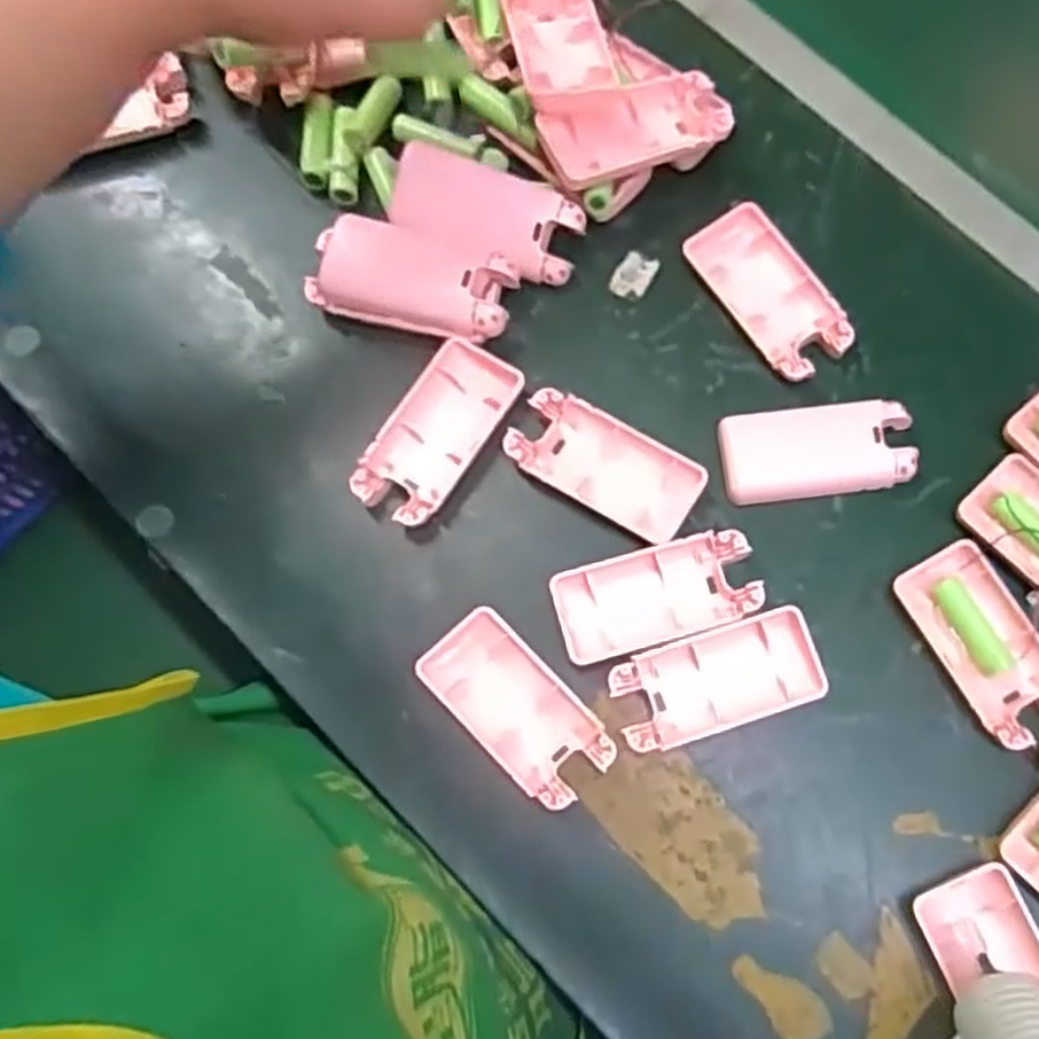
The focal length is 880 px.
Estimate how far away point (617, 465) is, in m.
0.427
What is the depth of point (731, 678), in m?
0.402
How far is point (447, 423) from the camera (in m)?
0.432
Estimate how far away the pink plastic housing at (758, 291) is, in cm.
45.5
